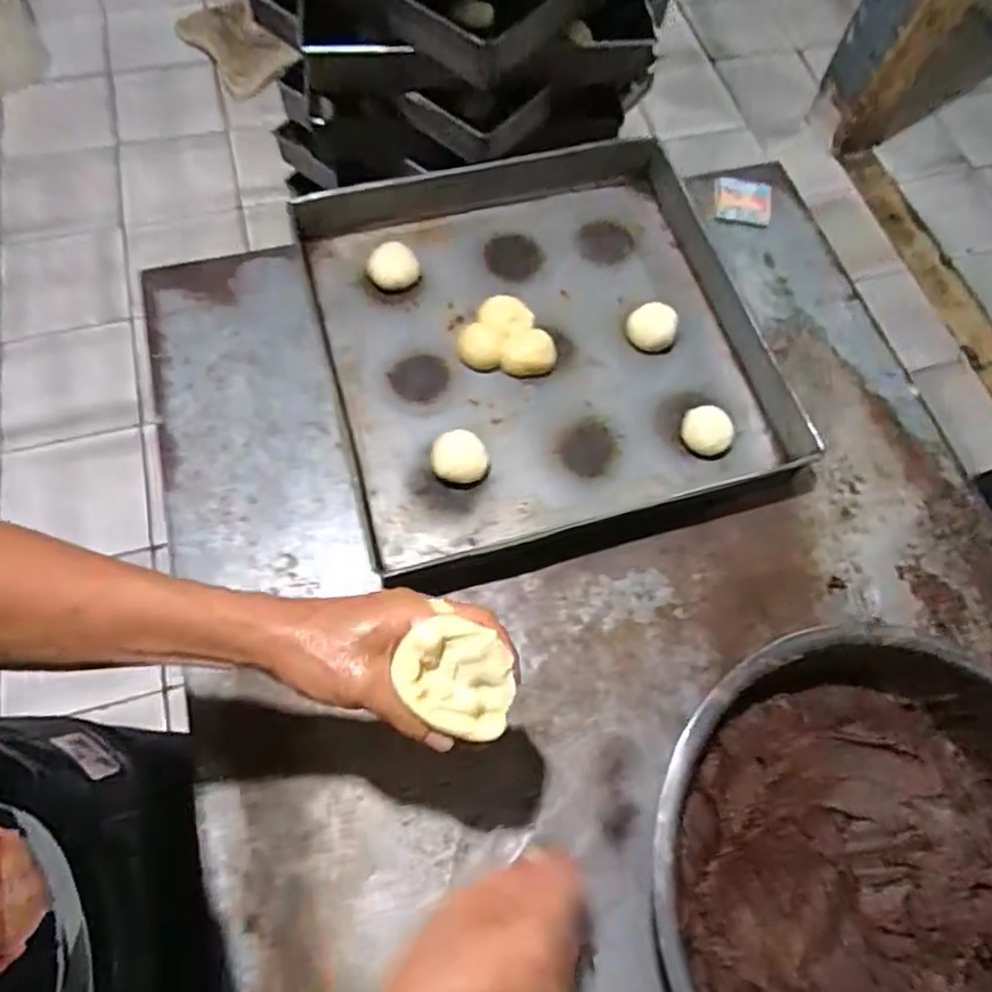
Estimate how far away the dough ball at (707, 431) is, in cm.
70.6
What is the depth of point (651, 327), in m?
0.74
